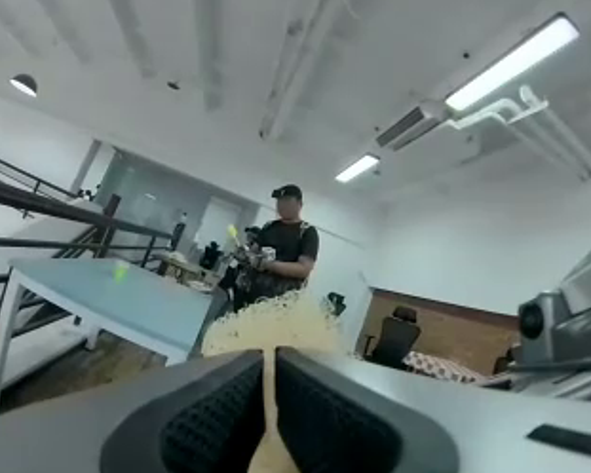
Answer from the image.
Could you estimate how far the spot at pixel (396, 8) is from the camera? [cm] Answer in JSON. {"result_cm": 198.0}
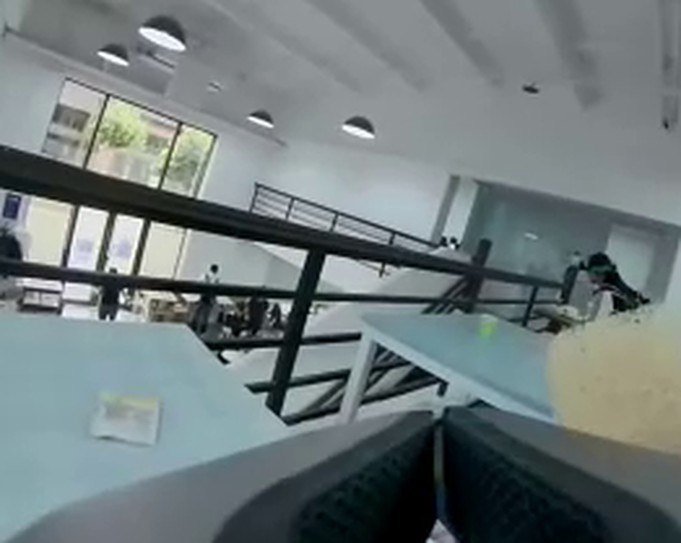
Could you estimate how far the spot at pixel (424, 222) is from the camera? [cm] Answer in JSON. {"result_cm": 579.8}
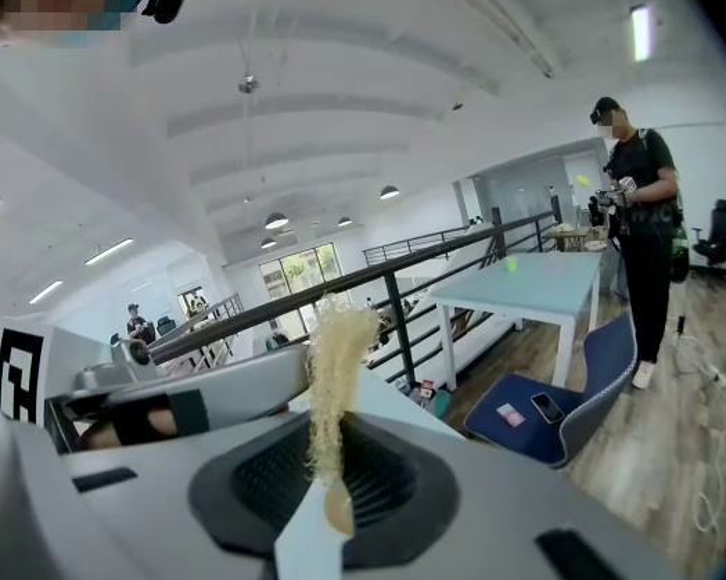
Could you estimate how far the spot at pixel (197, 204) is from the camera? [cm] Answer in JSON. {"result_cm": 359.2}
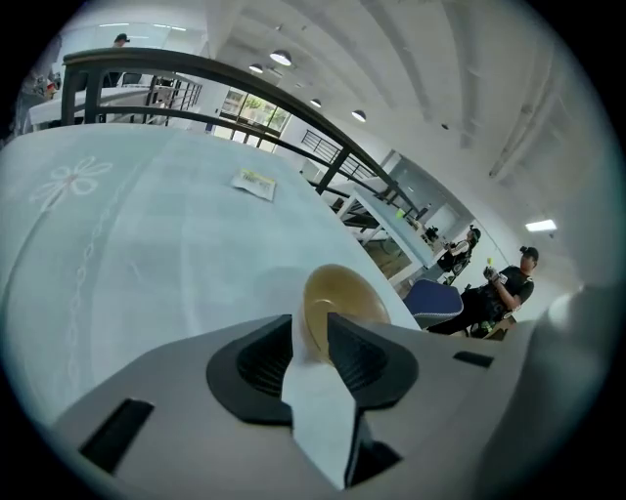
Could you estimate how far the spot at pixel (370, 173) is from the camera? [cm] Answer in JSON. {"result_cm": 494.1}
